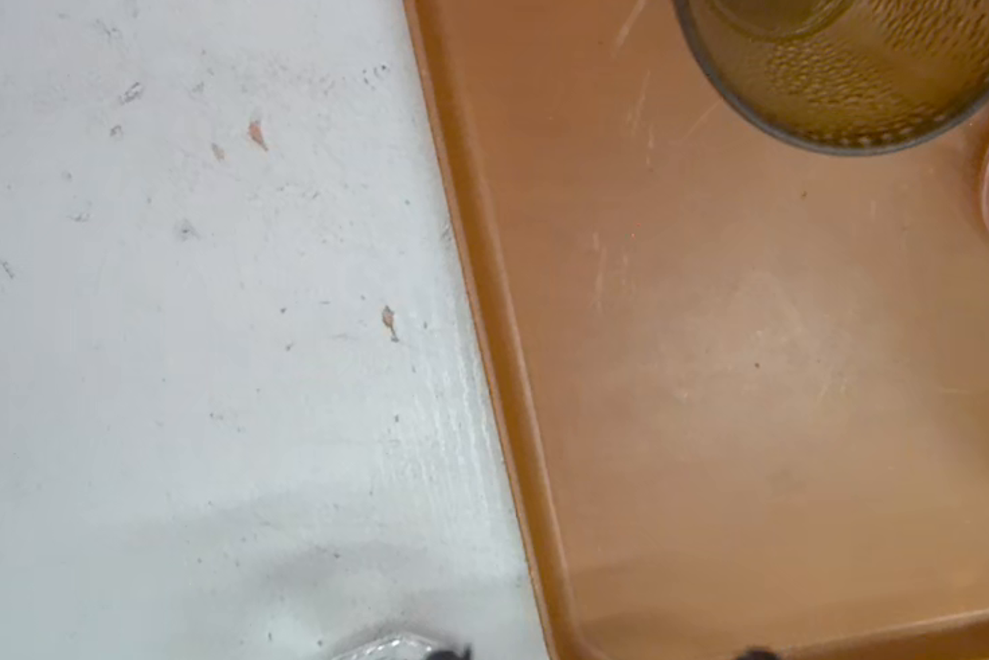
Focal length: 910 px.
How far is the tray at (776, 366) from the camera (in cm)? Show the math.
Actual size ≈ 14.9 cm
Edges: (469, 290), (973, 179)
Size in pixels = √((973 - 469)² + (290 - 179)²) = 516 px
Distance from the camera = focal length · actual size / size in pixels = 910 · 14.9 / 516 = 26.3 cm
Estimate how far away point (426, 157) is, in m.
0.257
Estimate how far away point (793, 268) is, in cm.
26.6
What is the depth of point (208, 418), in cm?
27.7
